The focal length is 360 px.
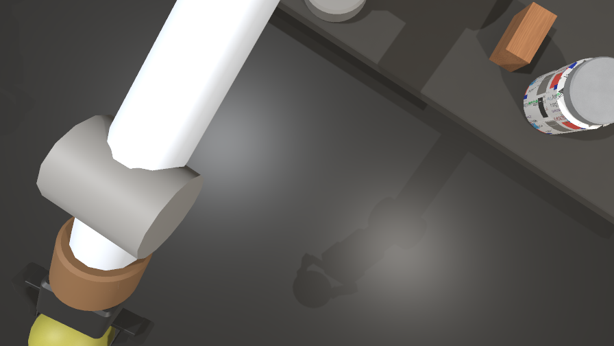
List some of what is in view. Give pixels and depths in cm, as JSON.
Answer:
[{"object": "block", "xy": [523, 37], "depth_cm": 48.5}, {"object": "jar", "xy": [572, 97], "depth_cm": 43.6}]

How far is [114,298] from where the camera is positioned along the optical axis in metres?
0.306

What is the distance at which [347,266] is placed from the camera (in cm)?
116.7

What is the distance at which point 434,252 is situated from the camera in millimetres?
1166

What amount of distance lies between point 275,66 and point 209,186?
44.0 centimetres

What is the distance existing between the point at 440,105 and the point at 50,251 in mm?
1259

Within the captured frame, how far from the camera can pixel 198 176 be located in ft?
0.857

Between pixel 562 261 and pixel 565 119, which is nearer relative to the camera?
pixel 565 119

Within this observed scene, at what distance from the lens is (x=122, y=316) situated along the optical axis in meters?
0.368

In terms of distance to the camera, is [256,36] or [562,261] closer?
[256,36]

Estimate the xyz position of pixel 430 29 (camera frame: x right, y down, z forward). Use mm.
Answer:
(181, -211, 530)

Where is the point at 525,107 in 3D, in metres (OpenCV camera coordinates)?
(0.315, -0.095, 0.521)

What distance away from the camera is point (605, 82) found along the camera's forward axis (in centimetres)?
43.5

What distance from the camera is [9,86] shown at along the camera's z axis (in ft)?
3.810

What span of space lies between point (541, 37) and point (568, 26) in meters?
0.088

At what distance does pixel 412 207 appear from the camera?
1165 mm

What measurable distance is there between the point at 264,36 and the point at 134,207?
1.038m

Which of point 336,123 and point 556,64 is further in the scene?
point 336,123
